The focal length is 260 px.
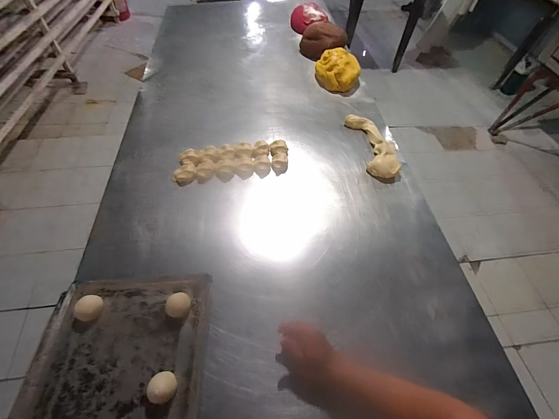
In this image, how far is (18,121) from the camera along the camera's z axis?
188.0 centimetres

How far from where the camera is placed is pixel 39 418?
488 mm

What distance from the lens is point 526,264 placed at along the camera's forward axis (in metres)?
1.507

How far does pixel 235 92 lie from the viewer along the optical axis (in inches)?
44.28

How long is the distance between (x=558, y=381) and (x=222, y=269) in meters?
1.716

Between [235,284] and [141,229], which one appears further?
[141,229]

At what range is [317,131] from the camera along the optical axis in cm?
97.3

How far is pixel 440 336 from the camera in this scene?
0.572 metres

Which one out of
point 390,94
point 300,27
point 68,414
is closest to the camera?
point 68,414

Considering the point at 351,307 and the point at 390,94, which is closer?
the point at 351,307

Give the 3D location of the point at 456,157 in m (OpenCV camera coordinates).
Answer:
(1.224, -0.362, 1.833)

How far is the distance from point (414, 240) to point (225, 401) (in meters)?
0.597

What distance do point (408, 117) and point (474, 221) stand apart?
108.1 cm

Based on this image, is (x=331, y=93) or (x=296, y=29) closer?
(x=331, y=93)

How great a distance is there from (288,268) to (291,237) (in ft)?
0.311

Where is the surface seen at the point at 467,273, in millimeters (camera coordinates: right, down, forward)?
(1084, 365, 1521)

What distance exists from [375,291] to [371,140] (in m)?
0.532

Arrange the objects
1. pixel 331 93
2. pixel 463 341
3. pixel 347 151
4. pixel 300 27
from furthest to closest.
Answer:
pixel 300 27
pixel 331 93
pixel 347 151
pixel 463 341

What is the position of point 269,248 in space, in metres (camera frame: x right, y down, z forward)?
(-0.026, 0.105, 0.713)

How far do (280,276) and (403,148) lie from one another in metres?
1.929

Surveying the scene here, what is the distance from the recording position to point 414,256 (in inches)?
27.59

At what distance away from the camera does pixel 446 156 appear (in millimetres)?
1856

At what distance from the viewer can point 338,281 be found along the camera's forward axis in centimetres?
65.1
